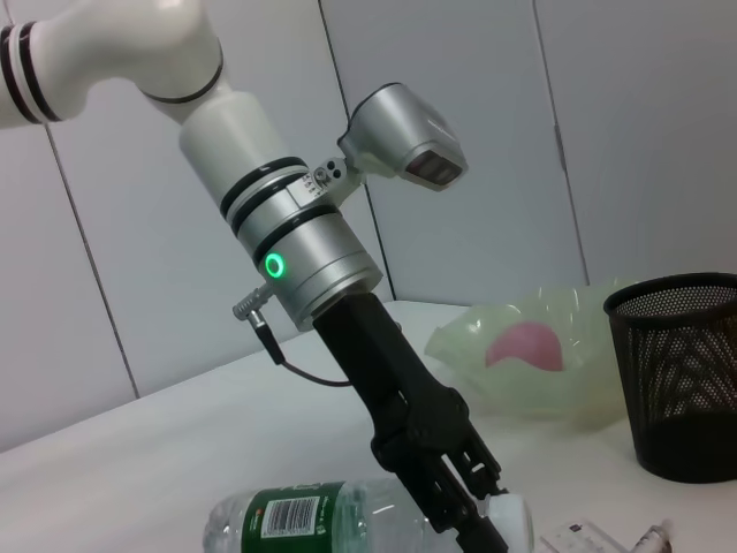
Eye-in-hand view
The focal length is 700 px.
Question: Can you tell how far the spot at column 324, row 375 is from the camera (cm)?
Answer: 80.3 centimeters

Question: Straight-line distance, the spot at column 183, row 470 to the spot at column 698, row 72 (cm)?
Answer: 55.1 centimeters

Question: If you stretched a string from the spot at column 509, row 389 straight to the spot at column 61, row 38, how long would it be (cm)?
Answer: 39.0 centimeters

